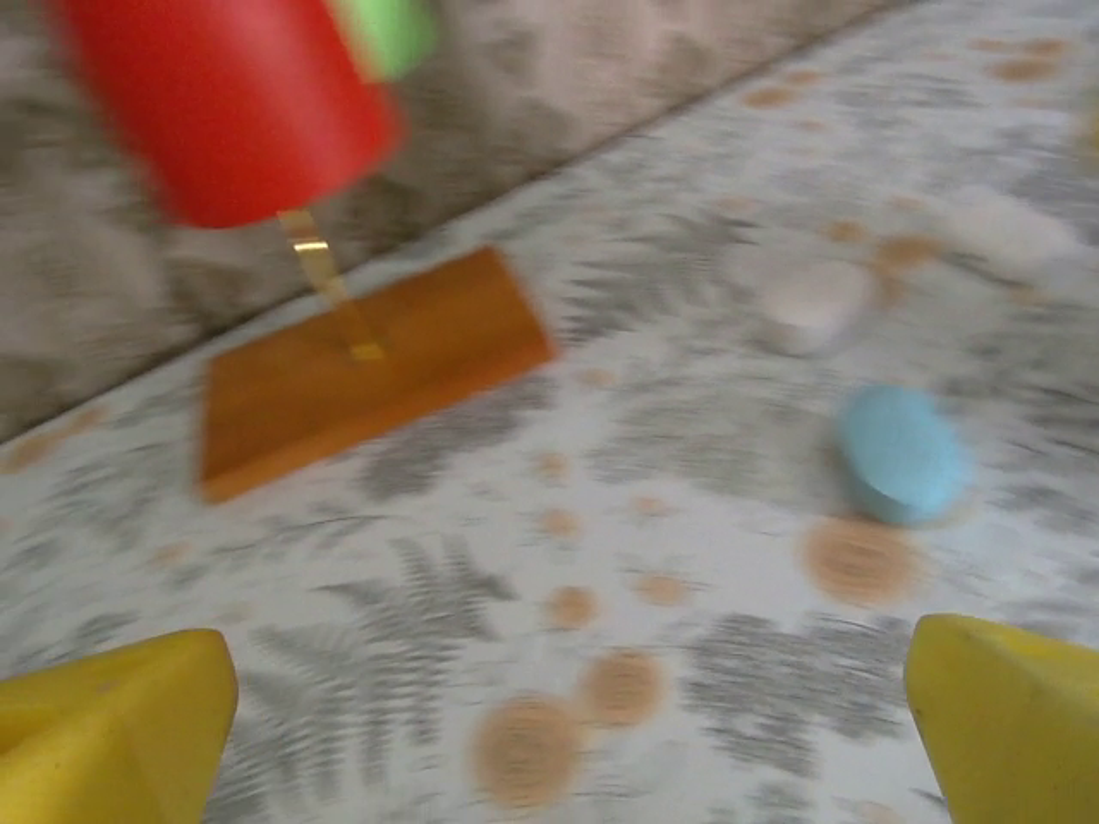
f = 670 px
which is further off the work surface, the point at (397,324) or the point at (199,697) point at (199,697)
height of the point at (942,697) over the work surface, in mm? 150
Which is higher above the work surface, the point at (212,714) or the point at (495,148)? point at (212,714)
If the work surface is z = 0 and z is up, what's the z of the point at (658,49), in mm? 49
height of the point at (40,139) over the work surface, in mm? 154
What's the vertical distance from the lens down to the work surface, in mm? 249
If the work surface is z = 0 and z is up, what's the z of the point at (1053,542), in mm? 0
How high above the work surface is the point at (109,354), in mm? 18
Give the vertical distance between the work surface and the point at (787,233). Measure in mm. 0
